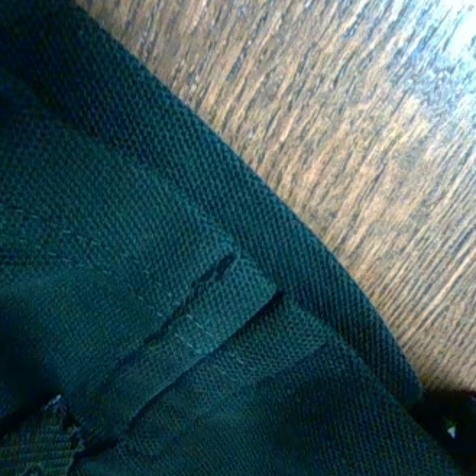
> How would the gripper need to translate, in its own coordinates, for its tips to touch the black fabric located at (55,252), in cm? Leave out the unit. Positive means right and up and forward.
(-3.2, 3.9, -0.5)
